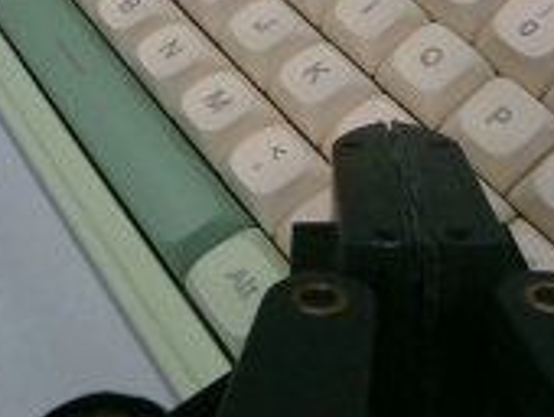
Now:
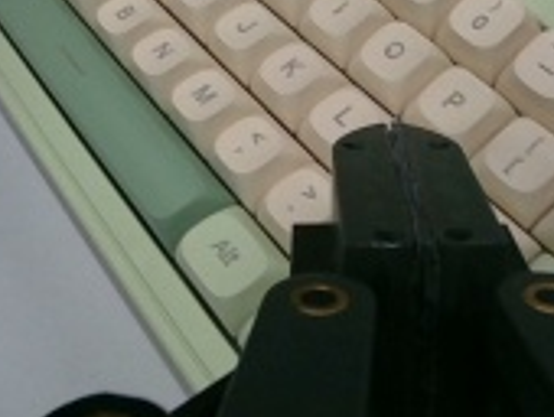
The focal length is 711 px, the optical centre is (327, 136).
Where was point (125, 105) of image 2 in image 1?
[130, 110]
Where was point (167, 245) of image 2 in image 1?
[177, 271]
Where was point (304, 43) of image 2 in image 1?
[330, 46]
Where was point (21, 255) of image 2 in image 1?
[13, 269]
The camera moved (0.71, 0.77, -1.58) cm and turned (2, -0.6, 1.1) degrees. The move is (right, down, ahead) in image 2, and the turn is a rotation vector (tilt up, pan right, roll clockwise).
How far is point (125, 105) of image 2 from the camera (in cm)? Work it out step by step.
In image 1: (130, 110)
Lens distortion: small
Without the rotation = (130, 110) rotated by (-2, 0.6, -1.1) degrees = (138, 139)
Parallax in y = 139 - 105 = 34 px
Pixels from centre = 139 - 136 = 3 px
Depth = (focal length * move down - pixels from centre * move ahead) / parallax = (711 * 0.77 - 3 * (-1.58)) / 34 = (547.47 - (-4.74)) / 34 = 552.21 / 34 = 16.2 cm
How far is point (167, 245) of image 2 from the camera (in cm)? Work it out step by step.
In image 1: (177, 271)
Lens distortion: small
Without the rotation = (177, 271) rotated by (-2, 0.6, -1.1) degrees = (187, 299)
Parallax in y = 299 - 245 = 54 px
Pixels from centre = 299 - 136 = 163 px
Depth = (focal length * move down - pixels from centre * move ahead) / parallax = (711 * 0.77 - 163 * (-1.58)) / 54 = (547.47 - (-257.54)) / 54 = 805.01 / 54 = 14.9 cm
